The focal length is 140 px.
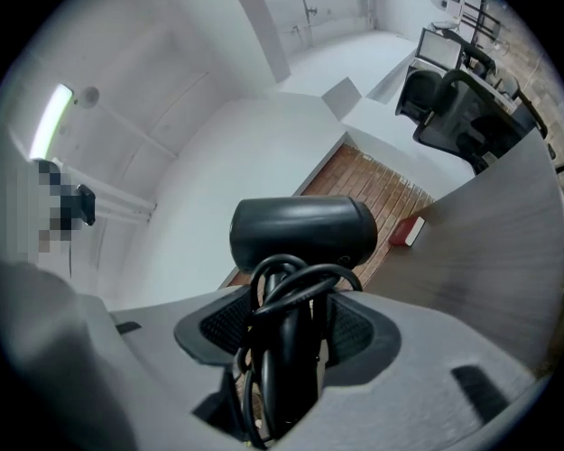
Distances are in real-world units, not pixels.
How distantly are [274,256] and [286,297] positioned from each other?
3.1cm

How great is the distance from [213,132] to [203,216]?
3.458 feet

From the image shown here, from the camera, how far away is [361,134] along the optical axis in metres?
0.733

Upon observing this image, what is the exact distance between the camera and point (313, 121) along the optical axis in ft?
2.916

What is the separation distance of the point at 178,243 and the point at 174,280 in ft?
1.107

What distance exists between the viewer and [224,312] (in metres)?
0.068

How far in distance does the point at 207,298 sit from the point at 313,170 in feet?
2.879

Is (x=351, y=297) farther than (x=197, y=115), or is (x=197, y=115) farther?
(x=197, y=115)

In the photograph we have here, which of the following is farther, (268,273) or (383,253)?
(383,253)

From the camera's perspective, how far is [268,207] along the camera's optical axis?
11.4 centimetres

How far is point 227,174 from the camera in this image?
103.0 centimetres

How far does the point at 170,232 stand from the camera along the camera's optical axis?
3.717 ft

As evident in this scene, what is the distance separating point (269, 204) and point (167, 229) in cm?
156.4

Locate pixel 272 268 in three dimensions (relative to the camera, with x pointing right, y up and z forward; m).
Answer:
(-0.008, -0.034, 0.106)

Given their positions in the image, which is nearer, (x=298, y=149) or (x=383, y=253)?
(x=383, y=253)

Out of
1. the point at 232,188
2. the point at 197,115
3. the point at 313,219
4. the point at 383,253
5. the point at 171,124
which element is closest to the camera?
the point at 313,219

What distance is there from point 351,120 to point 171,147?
201.9cm

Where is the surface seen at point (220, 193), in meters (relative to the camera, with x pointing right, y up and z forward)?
(-0.487, 0.251, 1.006)

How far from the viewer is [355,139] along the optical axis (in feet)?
2.655

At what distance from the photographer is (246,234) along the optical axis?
0.362 ft

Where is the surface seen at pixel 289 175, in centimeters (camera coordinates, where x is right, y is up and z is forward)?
(4.7, 32.8, 85.3)

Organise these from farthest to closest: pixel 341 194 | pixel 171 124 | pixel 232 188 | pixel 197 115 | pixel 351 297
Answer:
pixel 197 115 → pixel 171 124 → pixel 232 188 → pixel 341 194 → pixel 351 297

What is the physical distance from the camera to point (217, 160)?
1.124m
